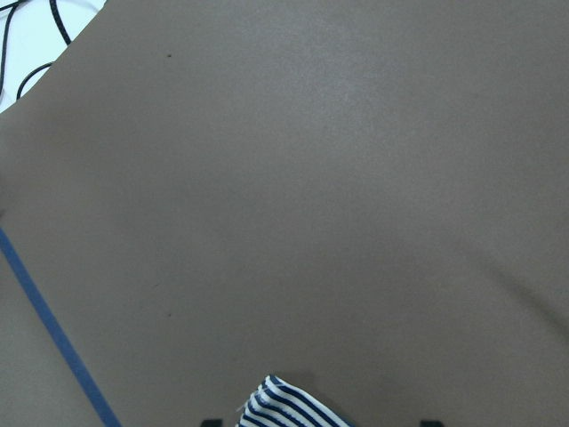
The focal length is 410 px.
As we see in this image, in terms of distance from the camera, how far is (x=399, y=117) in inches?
9.30

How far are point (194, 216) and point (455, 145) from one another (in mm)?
161

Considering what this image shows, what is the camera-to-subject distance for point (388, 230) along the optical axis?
0.227 m

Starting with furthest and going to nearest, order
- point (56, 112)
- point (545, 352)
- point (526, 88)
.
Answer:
point (56, 112), point (526, 88), point (545, 352)

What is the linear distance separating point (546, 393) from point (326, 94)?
19.4cm

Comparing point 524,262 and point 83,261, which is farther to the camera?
point 83,261

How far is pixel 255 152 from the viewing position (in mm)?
257

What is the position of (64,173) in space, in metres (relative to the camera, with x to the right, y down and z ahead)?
(-0.160, -0.028, 0.298)

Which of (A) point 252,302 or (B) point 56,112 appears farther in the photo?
(B) point 56,112

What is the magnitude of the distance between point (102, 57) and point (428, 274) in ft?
0.898

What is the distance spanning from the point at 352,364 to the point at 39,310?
0.215m

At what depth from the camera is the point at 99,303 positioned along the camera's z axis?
0.887ft

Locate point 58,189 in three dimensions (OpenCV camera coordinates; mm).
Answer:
(-164, -17, 297)

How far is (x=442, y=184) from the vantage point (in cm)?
22.3

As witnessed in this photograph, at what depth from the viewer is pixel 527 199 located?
0.691 feet

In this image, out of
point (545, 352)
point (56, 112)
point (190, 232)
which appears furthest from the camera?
point (56, 112)

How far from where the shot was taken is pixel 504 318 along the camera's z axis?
0.670 feet

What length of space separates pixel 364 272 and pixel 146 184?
15.5 centimetres

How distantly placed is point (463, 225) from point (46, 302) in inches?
10.71

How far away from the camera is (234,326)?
0.795 feet

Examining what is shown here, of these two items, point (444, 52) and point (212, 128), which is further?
point (212, 128)

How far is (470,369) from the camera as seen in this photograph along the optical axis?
0.204 meters

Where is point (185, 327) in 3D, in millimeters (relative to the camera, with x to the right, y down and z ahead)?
(-61, 71, 251)
